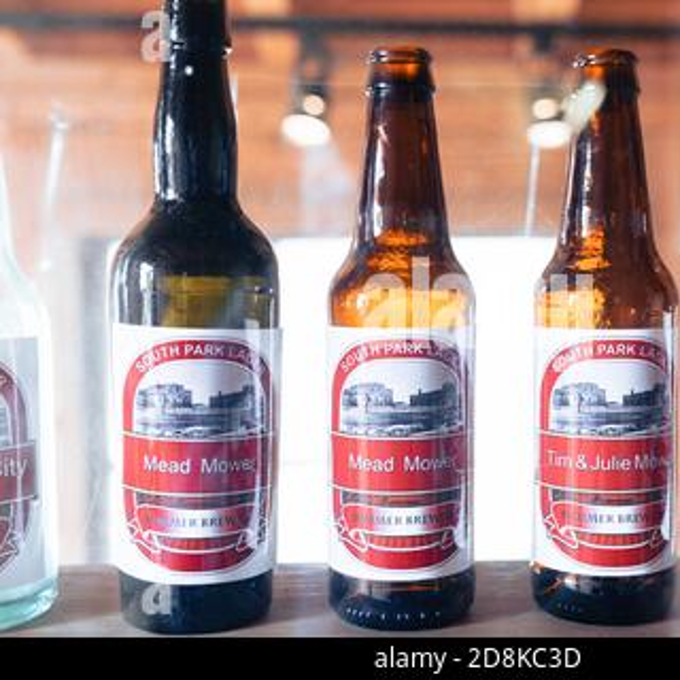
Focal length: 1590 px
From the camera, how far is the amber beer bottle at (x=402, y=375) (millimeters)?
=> 626 millimeters.
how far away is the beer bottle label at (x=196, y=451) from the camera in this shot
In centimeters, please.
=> 61.9 centimeters.
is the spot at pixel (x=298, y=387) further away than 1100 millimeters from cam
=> Nope.
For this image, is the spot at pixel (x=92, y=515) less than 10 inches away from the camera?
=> Nope.
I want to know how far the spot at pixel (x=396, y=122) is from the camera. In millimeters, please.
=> 656 millimeters.
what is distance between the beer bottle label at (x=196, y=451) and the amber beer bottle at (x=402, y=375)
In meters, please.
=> 0.085 meters.
